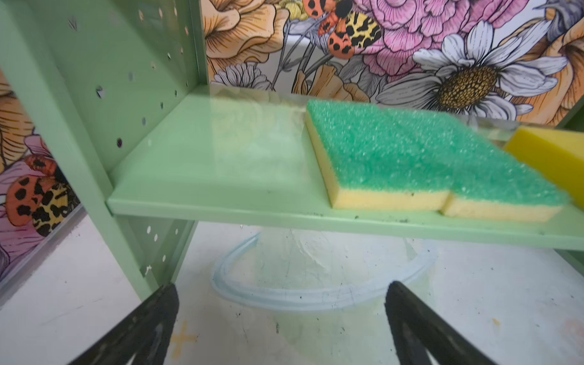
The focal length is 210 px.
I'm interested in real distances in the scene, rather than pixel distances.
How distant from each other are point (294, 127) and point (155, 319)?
0.527 feet

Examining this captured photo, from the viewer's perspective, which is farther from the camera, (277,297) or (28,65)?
(277,297)

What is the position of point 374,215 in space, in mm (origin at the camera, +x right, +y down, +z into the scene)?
(47, 18, 127)

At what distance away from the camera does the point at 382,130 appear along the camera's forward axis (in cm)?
16.4

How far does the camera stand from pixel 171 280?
20.1 centimetres

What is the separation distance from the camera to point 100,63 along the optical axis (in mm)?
110

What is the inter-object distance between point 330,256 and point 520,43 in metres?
0.500

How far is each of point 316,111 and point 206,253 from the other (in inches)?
7.07

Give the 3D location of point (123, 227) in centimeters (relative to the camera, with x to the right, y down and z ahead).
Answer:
(-10.0, 2.5, 12.3)

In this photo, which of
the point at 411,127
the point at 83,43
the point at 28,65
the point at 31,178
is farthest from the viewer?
the point at 31,178

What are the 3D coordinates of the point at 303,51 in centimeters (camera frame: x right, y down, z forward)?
(2.0, -22.7, 39.0)

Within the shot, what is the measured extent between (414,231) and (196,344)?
0.598 feet

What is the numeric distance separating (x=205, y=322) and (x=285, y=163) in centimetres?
14.7

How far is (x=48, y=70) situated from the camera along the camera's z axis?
7.3cm

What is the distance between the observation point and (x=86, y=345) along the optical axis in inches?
6.37

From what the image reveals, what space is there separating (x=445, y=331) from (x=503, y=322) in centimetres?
24.2

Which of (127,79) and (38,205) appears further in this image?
(38,205)

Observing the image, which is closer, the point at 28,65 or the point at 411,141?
the point at 28,65

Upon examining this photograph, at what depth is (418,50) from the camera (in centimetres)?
39.4

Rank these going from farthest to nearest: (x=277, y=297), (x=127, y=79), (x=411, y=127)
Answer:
(x=277, y=297) > (x=411, y=127) > (x=127, y=79)

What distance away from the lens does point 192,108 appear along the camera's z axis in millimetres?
199

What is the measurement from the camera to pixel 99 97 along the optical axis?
0.111 m

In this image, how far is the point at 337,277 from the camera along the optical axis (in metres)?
0.236
